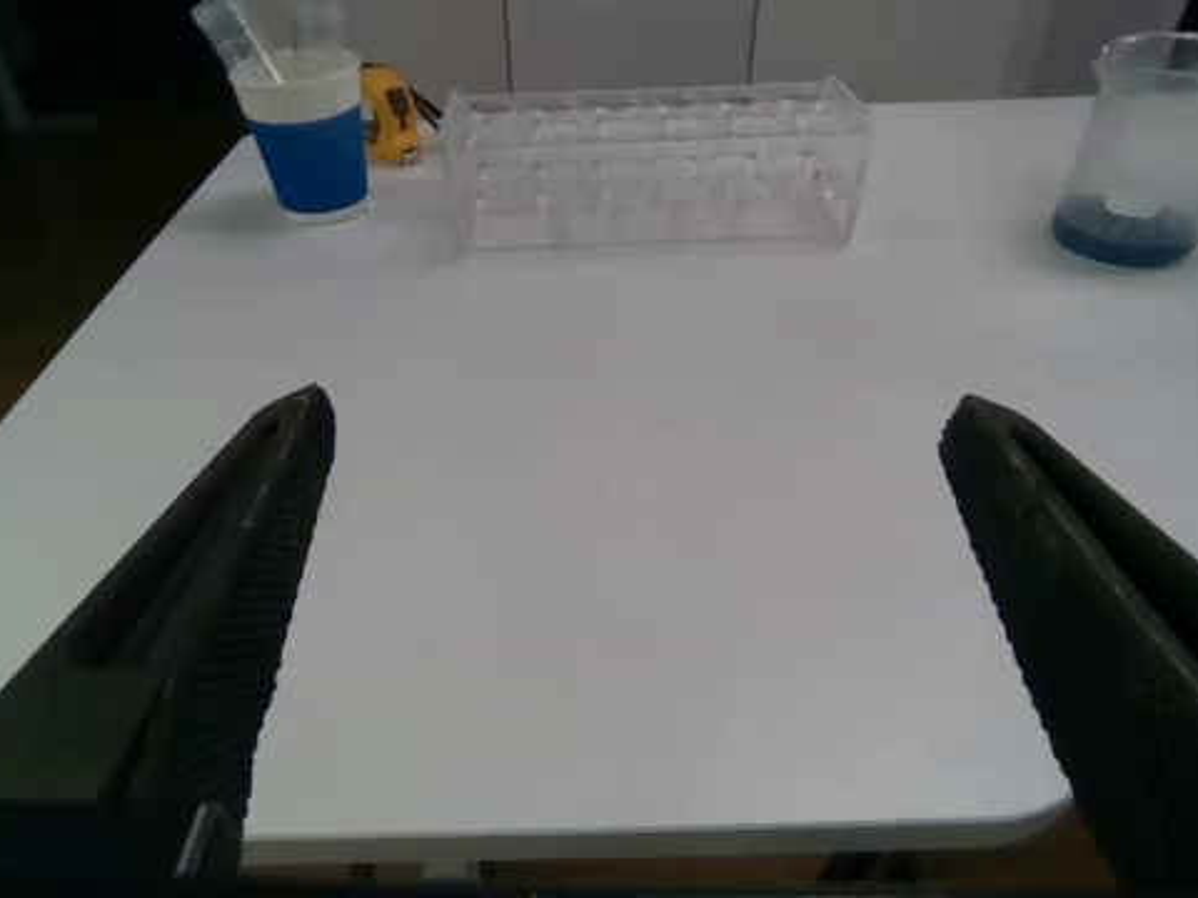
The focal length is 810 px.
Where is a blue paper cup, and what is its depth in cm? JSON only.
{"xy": [303, 113], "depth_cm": 47.4}
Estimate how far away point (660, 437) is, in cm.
34.8
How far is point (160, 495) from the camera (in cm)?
33.4
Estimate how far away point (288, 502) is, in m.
0.099
